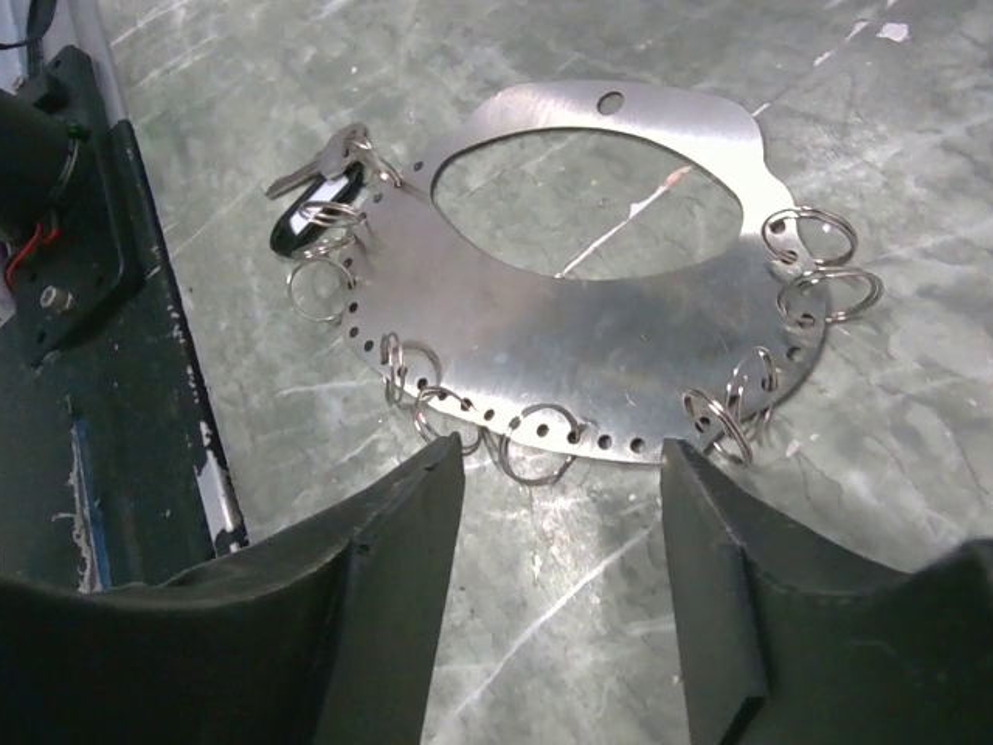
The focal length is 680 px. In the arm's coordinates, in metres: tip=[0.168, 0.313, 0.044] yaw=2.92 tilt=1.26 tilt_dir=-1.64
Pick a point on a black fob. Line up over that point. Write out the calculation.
Black fob: pixel (315, 210)
Where the gripper would land: (623, 481)
Error right in the image ≈ -0.123 m
Error up in the image ≈ 0.114 m
Image right, in the arm's axes = (cos(yaw), sin(yaw)) = (cos(2.92), sin(2.92)) = (-0.976, 0.220)
Image up, in the arm's axes = (-sin(yaw), cos(yaw)) = (-0.220, -0.976)
Move = error right × image right + error up × image up = -0.123 × (-0.976, 0.220) + 0.114 × (-0.220, -0.976) = (0.095, -0.138) m
Target = tip + move = (0.168, 0.313) + (0.095, -0.138) = (0.263, 0.175) m
Length of the move = √(0.095² + (-0.138)²) = 0.168 m
Lined up to begin with (within 0.02 m)? 0.168 ≥ 0.02, so no
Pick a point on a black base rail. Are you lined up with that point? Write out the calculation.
Black base rail: pixel (75, 342)
Where the gripper would land: (623, 481)
Error right in the image ≈ -0.258 m
Error up in the image ≈ 0.081 m
Image right, in the arm's axes = (cos(yaw), sin(yaw)) = (cos(2.92), sin(2.92)) = (-0.976, 0.220)
Image up, in the arm's axes = (-sin(yaw), cos(yaw)) = (-0.220, -0.976)
Move = error right × image right + error up × image up = -0.258 × (-0.976, 0.220) + 0.081 × (-0.220, -0.976) = (0.234, -0.136) m
Target = tip + move = (0.168, 0.313) + (0.234, -0.136) = (0.402, 0.177) m
Length of the move = √(0.234² + (-0.136)²) = 0.271 m
Lined up (within 0.02 m)? 0.271 ≥ 0.02, so no
